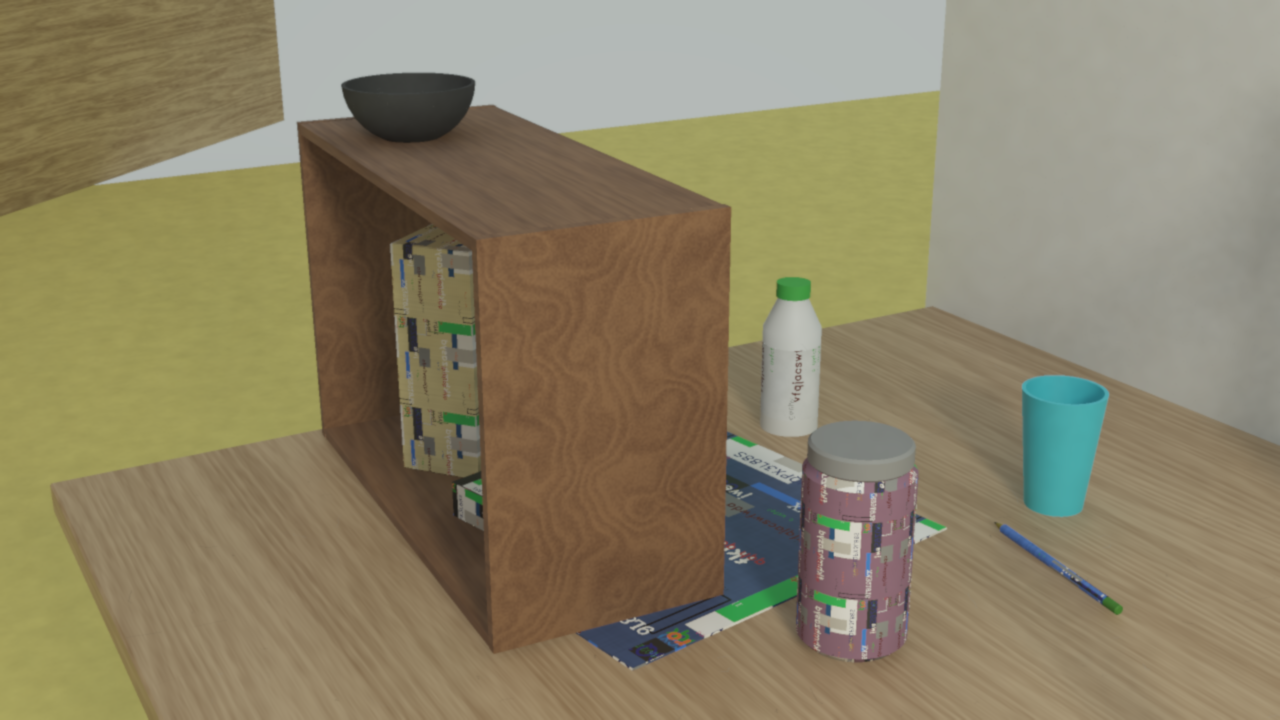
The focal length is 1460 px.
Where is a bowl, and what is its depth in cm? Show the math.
Pixel: (410, 109)
Endpoints: (348, 107), (469, 107)
Size in pixels = 469 − 348 = 121 px
True size ≈ 9.0 cm
Depth = focal length × true size / size in pixels = 1460 × 9.0 / 121 = 108.6 cm
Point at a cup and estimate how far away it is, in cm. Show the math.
Pixel: (1060, 441)
Endpoints: (1065, 376), (1065, 516)
Size in pixels = 516 − 376 = 140 px
True size ≈ 11.1 cm
Depth = focal length × true size / size in pixels = 1460 × 11.1 / 140 = 115.8 cm
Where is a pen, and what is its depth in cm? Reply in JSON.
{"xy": [1061, 569], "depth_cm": 104.7}
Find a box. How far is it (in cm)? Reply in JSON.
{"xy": [436, 352], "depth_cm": 115.6}
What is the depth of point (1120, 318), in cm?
140.3
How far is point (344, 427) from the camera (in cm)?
128.6
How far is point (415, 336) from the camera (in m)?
1.159
